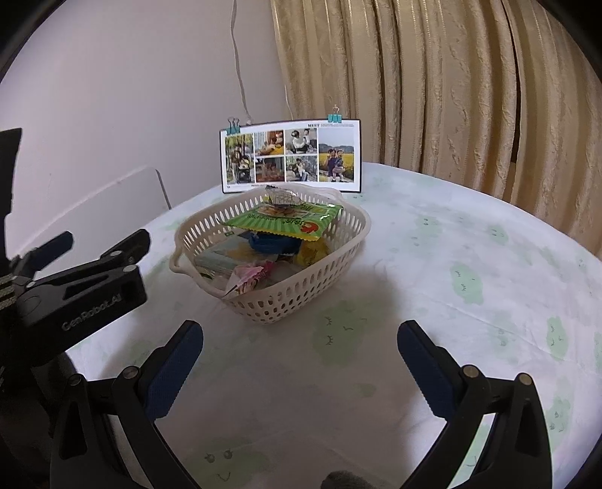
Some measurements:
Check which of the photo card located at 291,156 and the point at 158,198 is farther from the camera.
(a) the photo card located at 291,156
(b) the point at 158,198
b
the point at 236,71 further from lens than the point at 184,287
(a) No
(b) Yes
b
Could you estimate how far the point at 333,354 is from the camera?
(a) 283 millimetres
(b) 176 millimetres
b
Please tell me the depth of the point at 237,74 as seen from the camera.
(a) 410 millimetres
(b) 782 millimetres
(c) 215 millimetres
b
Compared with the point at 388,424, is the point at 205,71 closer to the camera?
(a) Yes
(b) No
b
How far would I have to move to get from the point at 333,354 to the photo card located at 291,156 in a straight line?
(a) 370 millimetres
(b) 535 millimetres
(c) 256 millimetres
a
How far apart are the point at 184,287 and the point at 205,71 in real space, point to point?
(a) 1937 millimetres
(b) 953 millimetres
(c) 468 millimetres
b
